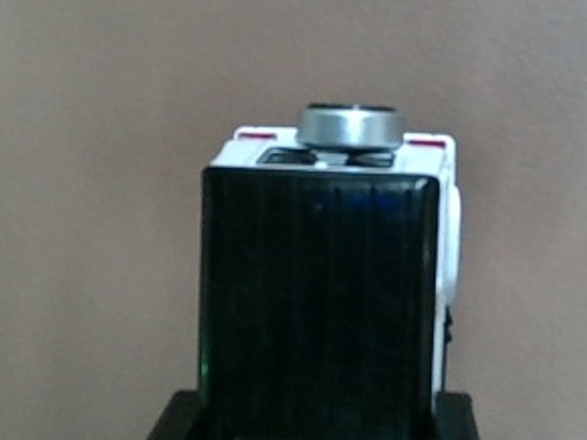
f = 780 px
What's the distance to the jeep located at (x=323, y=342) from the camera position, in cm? 13.4 centimeters.
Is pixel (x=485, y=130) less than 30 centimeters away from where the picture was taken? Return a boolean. True
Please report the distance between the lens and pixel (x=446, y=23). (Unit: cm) 18.0 centimeters.
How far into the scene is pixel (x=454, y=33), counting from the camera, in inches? 7.1 inches.
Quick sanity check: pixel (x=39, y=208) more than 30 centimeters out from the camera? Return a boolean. False
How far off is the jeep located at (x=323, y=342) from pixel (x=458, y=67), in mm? 81 millimeters.
